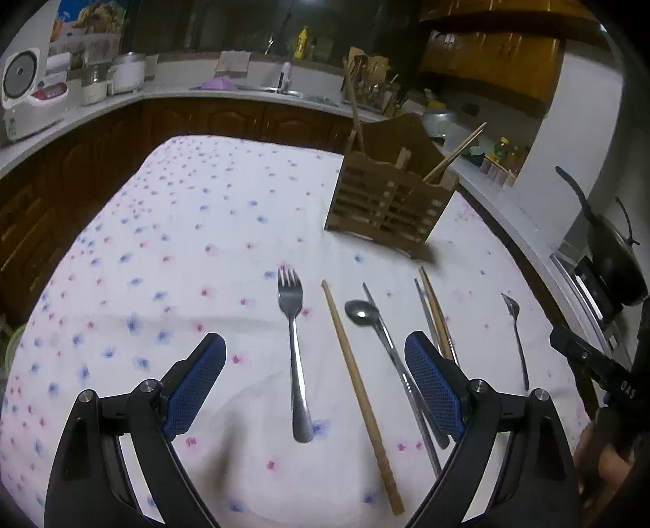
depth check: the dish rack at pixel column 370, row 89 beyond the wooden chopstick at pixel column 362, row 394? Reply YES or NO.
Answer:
YES
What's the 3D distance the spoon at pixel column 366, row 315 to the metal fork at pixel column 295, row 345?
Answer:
8.3 centimetres
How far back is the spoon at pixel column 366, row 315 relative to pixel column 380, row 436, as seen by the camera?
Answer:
8.7 centimetres
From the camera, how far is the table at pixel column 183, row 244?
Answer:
25.4 centimetres
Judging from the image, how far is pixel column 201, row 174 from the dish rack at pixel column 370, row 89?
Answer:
142.3 centimetres
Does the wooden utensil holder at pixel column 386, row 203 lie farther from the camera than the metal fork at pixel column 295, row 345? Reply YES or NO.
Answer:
YES
